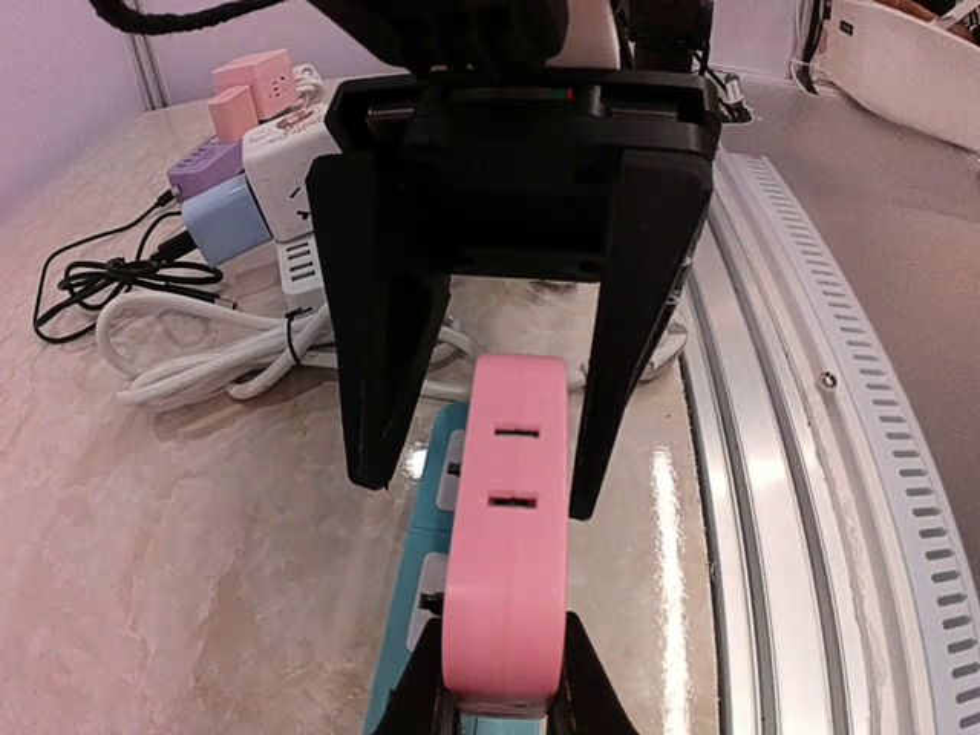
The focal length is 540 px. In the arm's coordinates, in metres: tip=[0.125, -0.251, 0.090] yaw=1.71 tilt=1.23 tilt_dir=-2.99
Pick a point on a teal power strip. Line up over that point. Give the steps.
Teal power strip: at (426, 544)
Where the gripper would land: (498, 636)
Gap right in the picture ≈ -0.024 m
Gap up in the picture ≈ 0.046 m
Picture right, in the arm's axes = (cos(yaw), sin(yaw)) = (cos(1.71), sin(1.71)) = (-0.139, 0.990)
Picture up, in the arm's axes = (-sin(yaw), cos(yaw)) = (-0.990, -0.139)
Move = gap right * picture right + gap up * picture up = -0.024 * (-0.139, 0.990) + 0.046 * (-0.990, -0.139) = (-0.042, -0.030) m
Goal = tip + move = (0.125, -0.251) + (-0.042, -0.030) = (0.083, -0.281) m
Length of the move = sqrt((-0.042)^2 + (-0.030)^2) = 0.052 m
Already lined up (within 0.02 m)? 0.052 >= 0.02, so no
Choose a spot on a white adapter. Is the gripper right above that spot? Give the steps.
White adapter: at (280, 149)
Where the gripper would land: (498, 636)
Gap right in the picture ≈ -0.107 m
Gap up in the picture ≈ 0.228 m
Picture right, in the arm's axes = (cos(yaw), sin(yaw)) = (cos(1.71), sin(1.71)) = (-0.139, 0.990)
Picture up, in the arm's axes = (-sin(yaw), cos(yaw)) = (-0.990, -0.139)
Move = gap right * picture right + gap up * picture up = -0.107 * (-0.139, 0.990) + 0.228 * (-0.990, -0.139) = (-0.211, -0.138) m
Goal = tip + move = (0.125, -0.251) + (-0.211, -0.138) = (-0.086, -0.389) m
Length of the move = sqrt((-0.211)^2 + (-0.138)^2) = 0.252 m
Lined up (within 0.02 m)? 0.252 >= 0.02, so no
